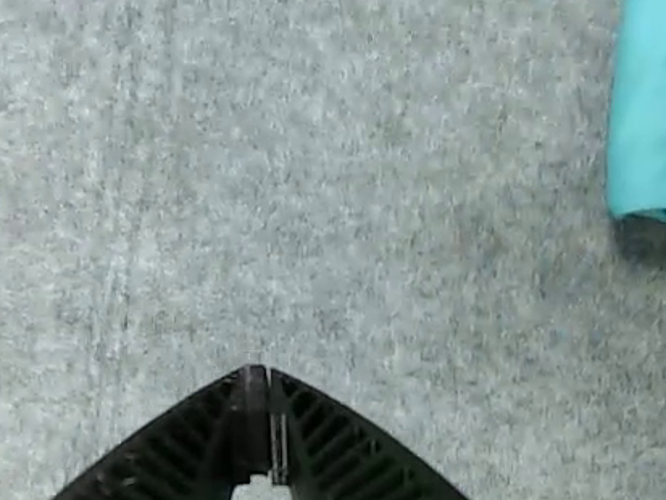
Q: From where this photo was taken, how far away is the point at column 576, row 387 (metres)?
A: 0.251 metres.
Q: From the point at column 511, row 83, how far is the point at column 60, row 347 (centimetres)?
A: Estimated: 18.3 centimetres.
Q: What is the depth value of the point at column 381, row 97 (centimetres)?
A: It's 26.0 centimetres away.
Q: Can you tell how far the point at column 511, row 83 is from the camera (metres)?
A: Somewhere near 0.261 metres.
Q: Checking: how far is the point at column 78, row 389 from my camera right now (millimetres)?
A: Maybe 250 millimetres.
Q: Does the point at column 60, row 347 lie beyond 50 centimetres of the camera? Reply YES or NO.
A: NO
